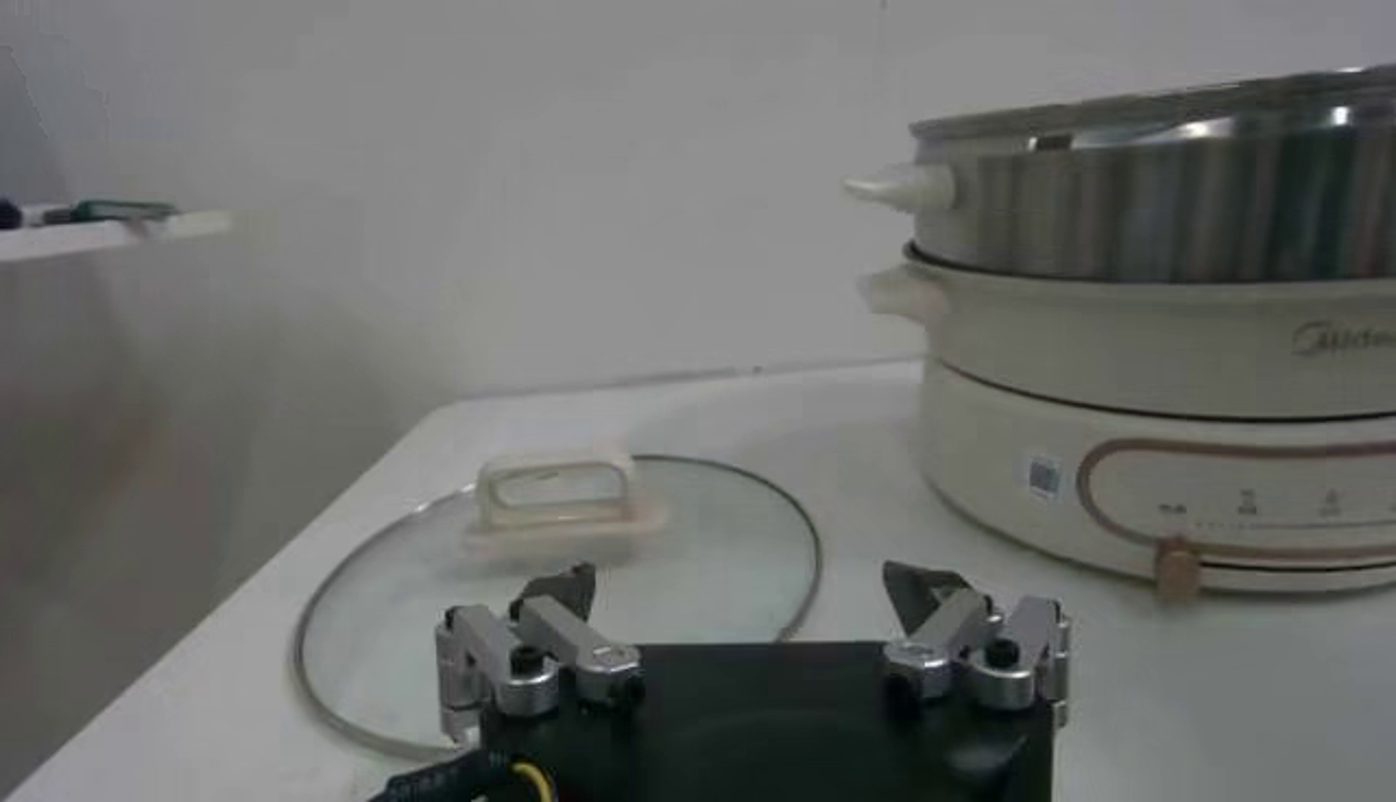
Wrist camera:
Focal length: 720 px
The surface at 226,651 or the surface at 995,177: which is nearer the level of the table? It's the surface at 226,651.
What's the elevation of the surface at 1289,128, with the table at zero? It's 20.6 centimetres up.
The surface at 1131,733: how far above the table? Its height is 0.0 centimetres.
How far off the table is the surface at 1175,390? Its height is 10.5 centimetres.
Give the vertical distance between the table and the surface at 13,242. It's 20.7 centimetres up.
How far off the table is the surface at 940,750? Its height is 12.4 centimetres.
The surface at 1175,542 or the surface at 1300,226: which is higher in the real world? The surface at 1300,226 is higher.
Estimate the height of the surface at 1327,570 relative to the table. It's 2.5 centimetres up.
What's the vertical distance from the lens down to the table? The camera is at 21.7 centimetres.
